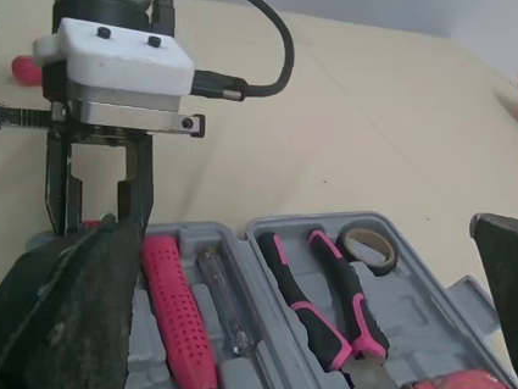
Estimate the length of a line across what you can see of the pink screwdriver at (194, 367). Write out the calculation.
True span ≈ 2.0 cm
Opposite edges: (173, 373), (214, 362)
Span in pixels = sqrt((214 - 173)^2 + (373 - 362)^2) = 42 px
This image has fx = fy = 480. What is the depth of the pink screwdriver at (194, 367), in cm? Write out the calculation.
Distance = focal length * true span / span in pixels = 480 * 2.0 / 42 = 22.9 cm
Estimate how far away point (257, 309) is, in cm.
26.2
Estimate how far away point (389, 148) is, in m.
0.500
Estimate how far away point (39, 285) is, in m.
0.063
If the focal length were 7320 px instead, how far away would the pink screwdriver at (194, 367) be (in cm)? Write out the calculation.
Distance = focal length * true span / span in pixels = 7320 * 2.0 / 42 = 348.6 cm
